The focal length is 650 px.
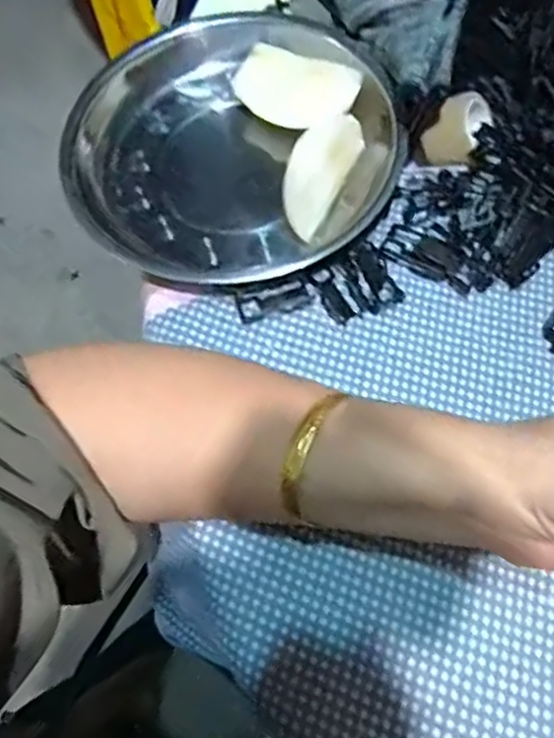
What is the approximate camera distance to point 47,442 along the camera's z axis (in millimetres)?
254

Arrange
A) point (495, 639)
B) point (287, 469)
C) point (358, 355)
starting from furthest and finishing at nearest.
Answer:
1. point (358, 355)
2. point (495, 639)
3. point (287, 469)

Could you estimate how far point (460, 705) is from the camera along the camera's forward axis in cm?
25.6

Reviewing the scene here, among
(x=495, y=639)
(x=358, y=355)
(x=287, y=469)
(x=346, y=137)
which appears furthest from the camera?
(x=346, y=137)

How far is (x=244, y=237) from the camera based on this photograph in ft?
1.205

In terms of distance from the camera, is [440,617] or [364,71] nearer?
[440,617]

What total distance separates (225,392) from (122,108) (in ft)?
0.718

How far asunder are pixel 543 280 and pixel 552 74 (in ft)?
0.353

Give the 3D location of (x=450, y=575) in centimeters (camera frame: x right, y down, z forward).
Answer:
(7.6, 9.1, 27.9)

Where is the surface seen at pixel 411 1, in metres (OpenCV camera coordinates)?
(0.075, -0.204, 0.368)

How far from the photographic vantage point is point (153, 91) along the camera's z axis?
1.311 feet

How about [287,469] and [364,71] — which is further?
[364,71]

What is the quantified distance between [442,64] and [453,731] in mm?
308

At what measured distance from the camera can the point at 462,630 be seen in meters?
0.269

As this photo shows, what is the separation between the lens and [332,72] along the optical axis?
0.372m

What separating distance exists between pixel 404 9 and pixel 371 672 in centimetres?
34.3

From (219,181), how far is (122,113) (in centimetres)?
6.9

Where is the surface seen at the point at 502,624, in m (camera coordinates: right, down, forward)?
(0.097, 0.110, 0.269)

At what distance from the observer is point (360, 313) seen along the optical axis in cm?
34.1

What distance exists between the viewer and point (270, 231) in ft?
1.207

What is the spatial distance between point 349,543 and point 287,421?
0.254ft

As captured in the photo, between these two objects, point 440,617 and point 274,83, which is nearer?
point 440,617

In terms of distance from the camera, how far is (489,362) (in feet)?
1.072
